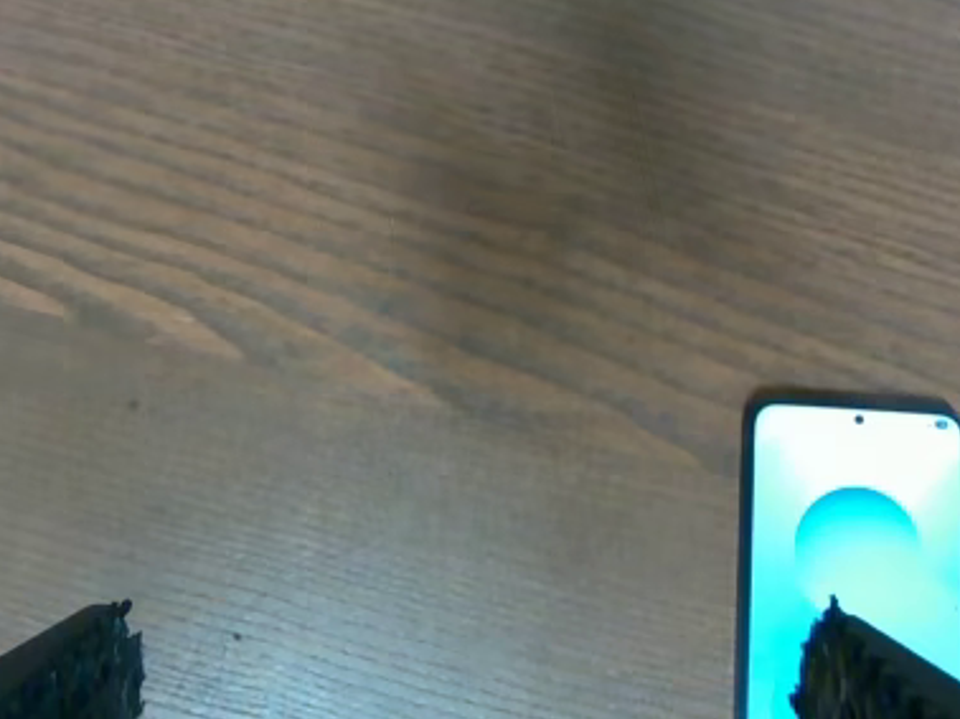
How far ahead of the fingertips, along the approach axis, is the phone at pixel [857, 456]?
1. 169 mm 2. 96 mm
1. 169 mm
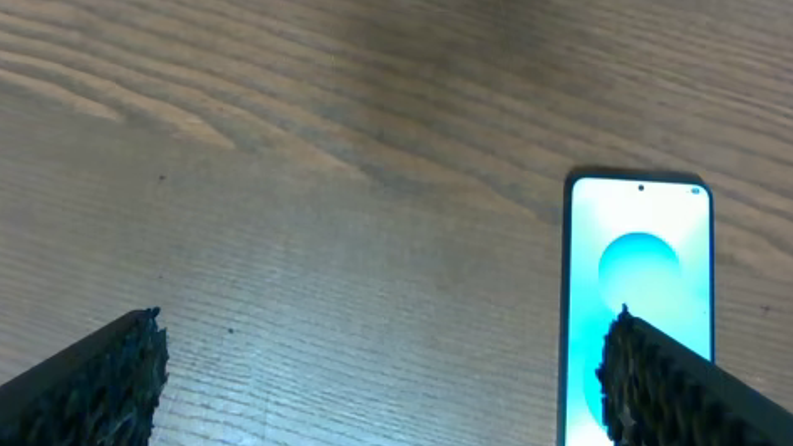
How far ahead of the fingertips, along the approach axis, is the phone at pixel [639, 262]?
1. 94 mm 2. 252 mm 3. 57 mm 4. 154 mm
4. 154 mm
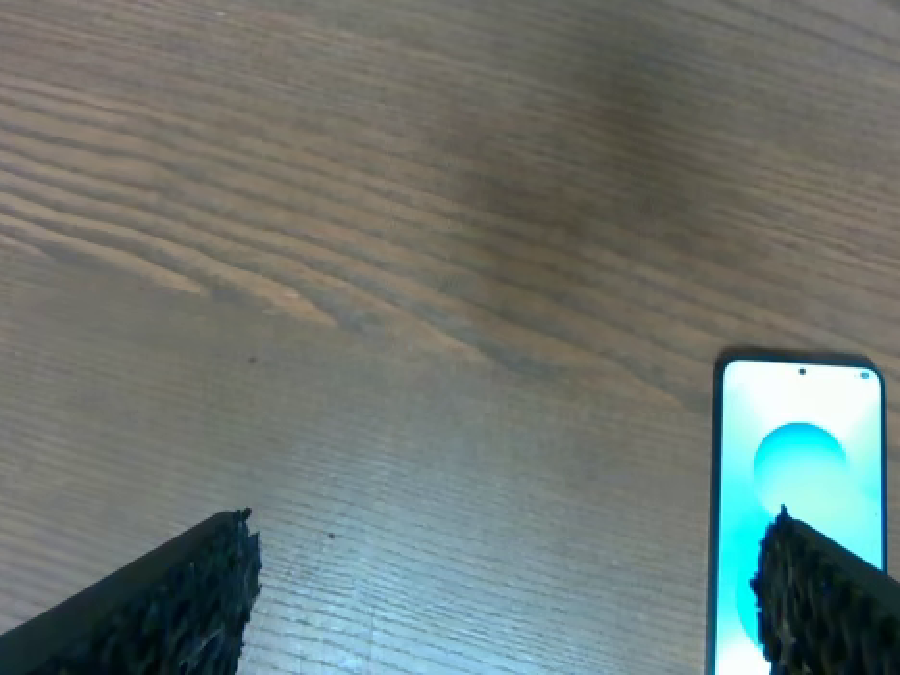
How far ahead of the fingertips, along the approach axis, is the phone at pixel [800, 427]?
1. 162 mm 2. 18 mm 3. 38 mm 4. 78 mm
1. 162 mm
